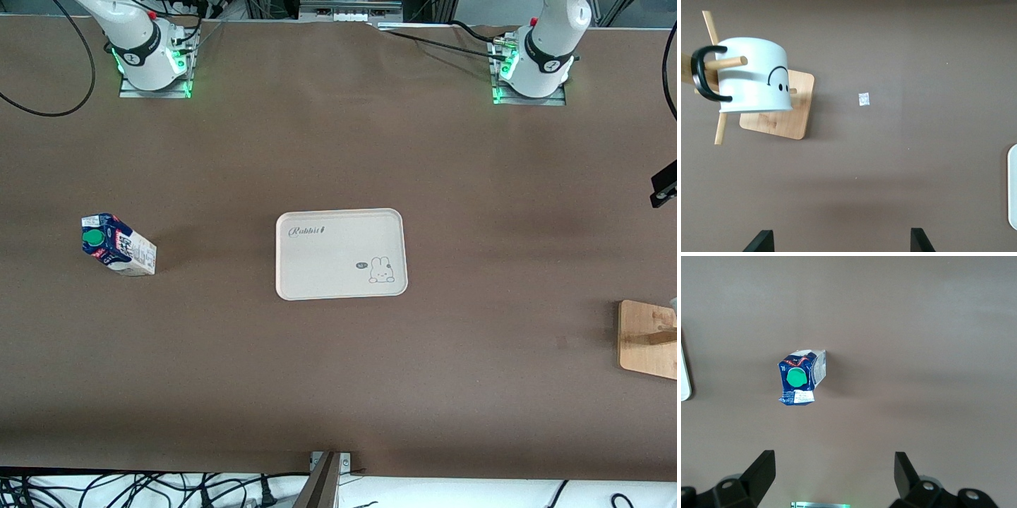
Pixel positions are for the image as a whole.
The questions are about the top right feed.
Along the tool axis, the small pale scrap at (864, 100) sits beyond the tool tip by 0.411 m.
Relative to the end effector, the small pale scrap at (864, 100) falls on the right.
